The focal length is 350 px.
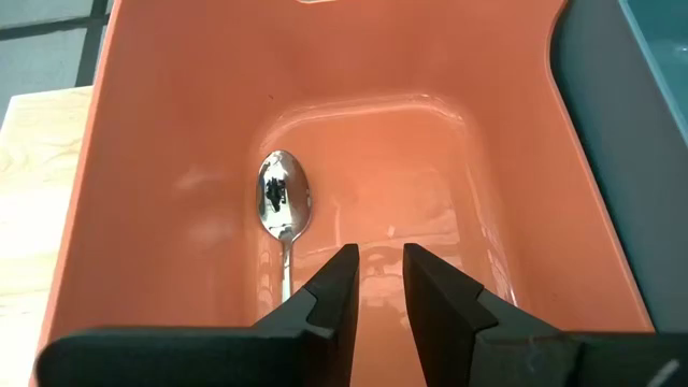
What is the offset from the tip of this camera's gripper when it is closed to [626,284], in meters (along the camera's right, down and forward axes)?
(0.090, 0.012, 0.014)

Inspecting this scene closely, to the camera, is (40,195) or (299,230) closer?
(299,230)

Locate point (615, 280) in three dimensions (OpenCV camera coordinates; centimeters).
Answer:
(10.0, 3.1, 12.8)

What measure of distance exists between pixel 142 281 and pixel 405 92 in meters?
0.187

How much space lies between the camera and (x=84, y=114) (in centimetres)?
27.3

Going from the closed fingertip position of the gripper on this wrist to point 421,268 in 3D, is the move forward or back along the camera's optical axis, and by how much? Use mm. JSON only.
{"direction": "back", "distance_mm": 24}

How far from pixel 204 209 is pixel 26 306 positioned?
0.152 metres

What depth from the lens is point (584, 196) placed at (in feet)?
0.459

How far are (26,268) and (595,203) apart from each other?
326 millimetres

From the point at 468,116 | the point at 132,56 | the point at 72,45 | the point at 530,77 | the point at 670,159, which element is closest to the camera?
the point at 670,159

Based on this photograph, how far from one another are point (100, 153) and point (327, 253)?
126 mm

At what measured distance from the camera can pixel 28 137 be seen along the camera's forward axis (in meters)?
0.269

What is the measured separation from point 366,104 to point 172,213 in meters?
0.144

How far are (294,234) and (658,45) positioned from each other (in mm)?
287

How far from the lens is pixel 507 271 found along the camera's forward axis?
0.193 metres

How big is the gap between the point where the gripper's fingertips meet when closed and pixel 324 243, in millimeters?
104

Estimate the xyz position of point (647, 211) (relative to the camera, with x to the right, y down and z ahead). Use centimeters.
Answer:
(10.2, 0.5, 11.7)

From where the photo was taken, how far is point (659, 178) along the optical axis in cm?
11.0

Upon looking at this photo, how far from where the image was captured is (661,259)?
0.114m

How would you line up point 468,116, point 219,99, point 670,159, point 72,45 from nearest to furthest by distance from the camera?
point 670,159 → point 219,99 → point 468,116 → point 72,45

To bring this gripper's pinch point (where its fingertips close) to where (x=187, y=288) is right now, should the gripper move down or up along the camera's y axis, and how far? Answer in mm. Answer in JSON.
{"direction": "down", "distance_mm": 21}

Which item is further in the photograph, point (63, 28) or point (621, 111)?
point (63, 28)

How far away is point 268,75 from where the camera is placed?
0.696 ft

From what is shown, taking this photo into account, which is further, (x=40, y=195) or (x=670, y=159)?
(x=40, y=195)

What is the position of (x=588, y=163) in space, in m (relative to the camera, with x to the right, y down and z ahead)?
(0.099, -0.014, 0.141)

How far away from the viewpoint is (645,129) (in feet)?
0.373

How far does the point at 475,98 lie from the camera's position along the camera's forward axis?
0.214 m
